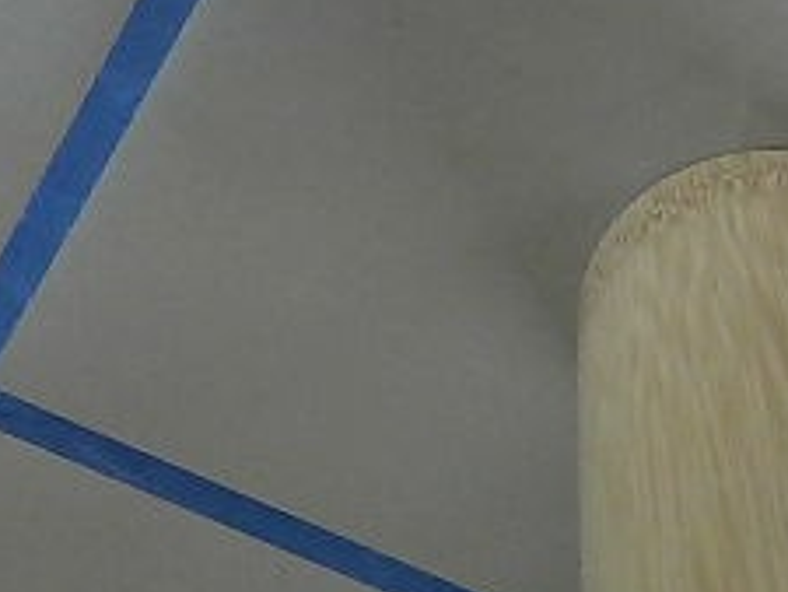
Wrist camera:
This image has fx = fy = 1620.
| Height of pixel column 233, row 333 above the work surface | 0.00 metres |
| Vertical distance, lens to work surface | 0.29 metres |
